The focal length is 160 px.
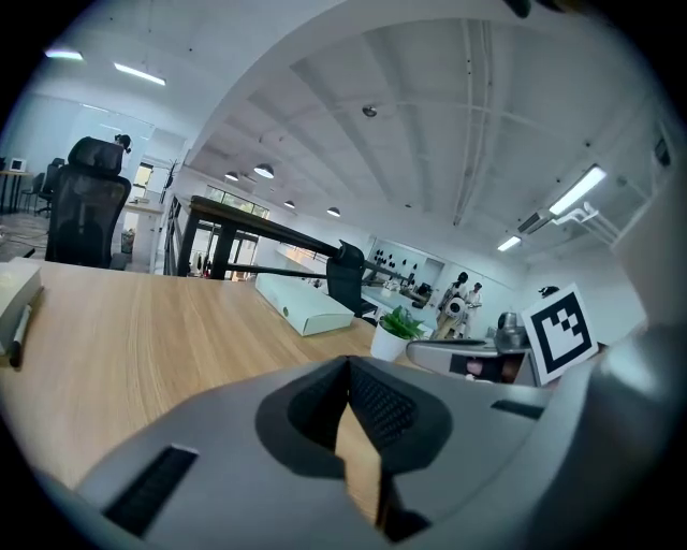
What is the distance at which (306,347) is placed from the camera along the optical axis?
1.199 feet

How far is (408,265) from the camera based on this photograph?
18.898 feet

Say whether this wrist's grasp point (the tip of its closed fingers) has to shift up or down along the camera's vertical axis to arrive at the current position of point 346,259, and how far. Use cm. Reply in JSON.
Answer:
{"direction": "up", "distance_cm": 16.3}

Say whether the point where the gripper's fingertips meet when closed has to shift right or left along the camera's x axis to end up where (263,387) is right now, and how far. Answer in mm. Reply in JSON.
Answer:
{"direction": "left", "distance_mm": 45}

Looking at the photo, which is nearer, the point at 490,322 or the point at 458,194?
the point at 458,194

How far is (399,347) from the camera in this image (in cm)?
40.7

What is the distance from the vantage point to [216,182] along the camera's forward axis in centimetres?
502.3

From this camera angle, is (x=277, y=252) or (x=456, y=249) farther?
(x=277, y=252)

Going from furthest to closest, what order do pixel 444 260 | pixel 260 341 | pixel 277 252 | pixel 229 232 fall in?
pixel 277 252 → pixel 444 260 → pixel 229 232 → pixel 260 341

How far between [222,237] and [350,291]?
85.2 centimetres

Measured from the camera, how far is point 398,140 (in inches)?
104.90

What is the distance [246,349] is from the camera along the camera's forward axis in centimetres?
27.5

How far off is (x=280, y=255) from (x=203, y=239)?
371.1cm

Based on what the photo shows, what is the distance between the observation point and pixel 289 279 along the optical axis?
64.0cm

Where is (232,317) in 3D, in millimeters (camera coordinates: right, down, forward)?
(-272, 103, 347)

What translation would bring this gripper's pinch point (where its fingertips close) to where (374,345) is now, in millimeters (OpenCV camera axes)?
(83, 149, 332)

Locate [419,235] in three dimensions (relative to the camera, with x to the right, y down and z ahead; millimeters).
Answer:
(2597, -1365, 5104)

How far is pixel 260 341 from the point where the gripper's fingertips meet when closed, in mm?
293

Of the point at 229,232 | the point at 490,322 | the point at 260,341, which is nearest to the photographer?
the point at 260,341

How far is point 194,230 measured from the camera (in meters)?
0.453

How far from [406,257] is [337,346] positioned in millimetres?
5961

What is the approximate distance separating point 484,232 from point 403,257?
114.94 inches

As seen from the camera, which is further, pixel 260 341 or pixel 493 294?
pixel 493 294

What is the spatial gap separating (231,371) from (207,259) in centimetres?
850.0

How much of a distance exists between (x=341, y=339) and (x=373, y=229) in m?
5.928

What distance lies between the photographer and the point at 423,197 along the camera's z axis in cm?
428.1

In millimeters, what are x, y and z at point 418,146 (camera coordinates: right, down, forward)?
(1517, -2610, 2563)
